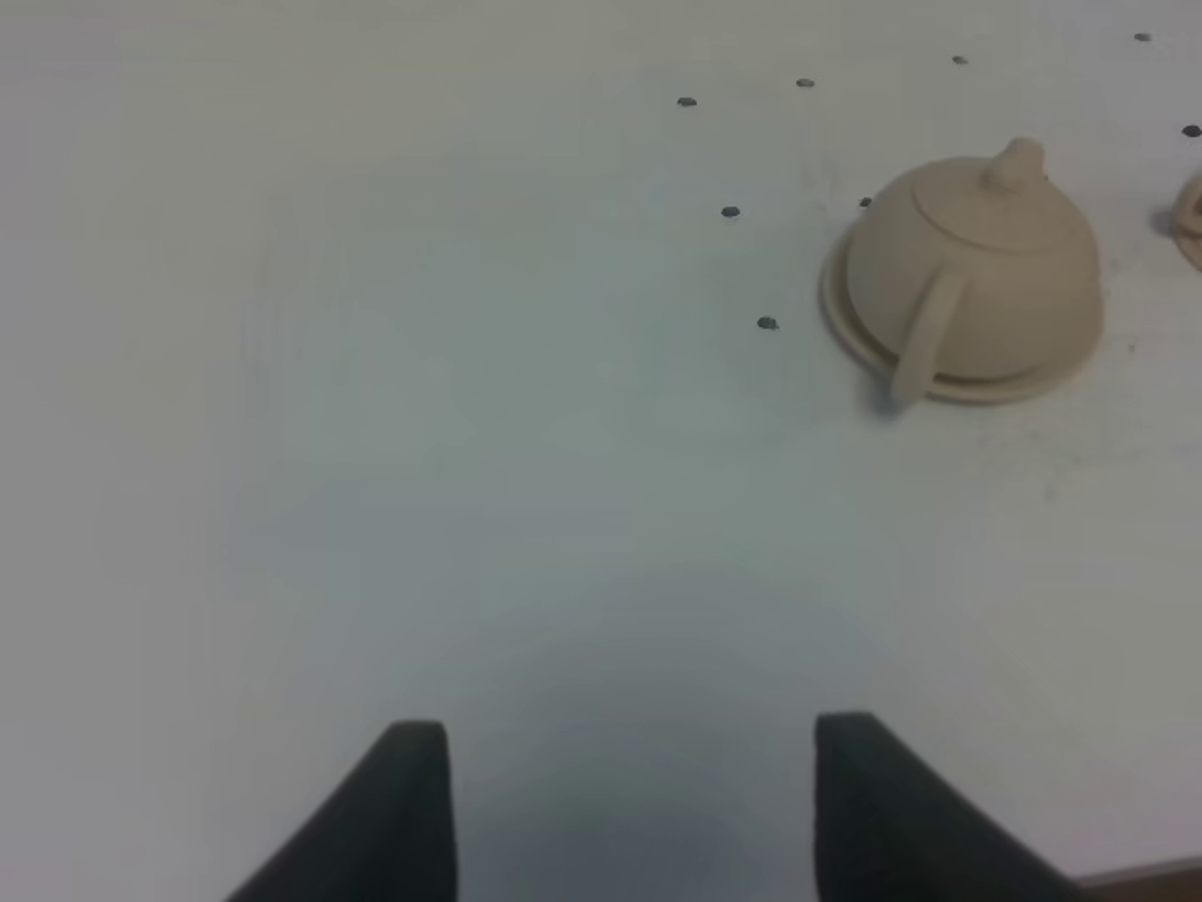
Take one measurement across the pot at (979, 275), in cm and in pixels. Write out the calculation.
Real size ≈ 8.8 cm
Edges: (829, 321), (1097, 248)
Size in the image = √((1097 − 829)² + (321 − 248)²) = 278 px
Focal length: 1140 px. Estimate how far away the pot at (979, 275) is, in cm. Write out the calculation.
Distance = focal length × real size ÷ size in the image = 1140 × 8.8 ÷ 278 = 36.1 cm
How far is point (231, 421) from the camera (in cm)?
38.2
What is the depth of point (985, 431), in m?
0.379
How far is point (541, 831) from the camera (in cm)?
29.5
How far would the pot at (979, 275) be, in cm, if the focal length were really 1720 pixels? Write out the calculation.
Distance = focal length × real size ÷ size in the image = 1720 × 8.8 ÷ 278 = 54.4 cm
